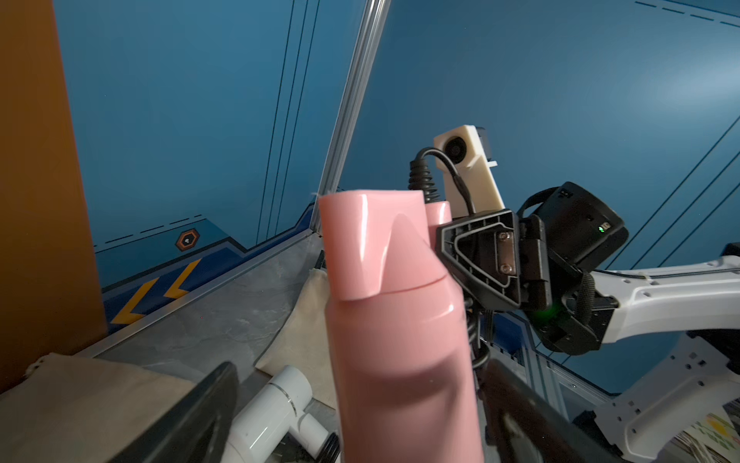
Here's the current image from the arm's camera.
> Could you estimate how far the pink hair dryer is from the fingertips of the gripper?
It measures 0.020 m.
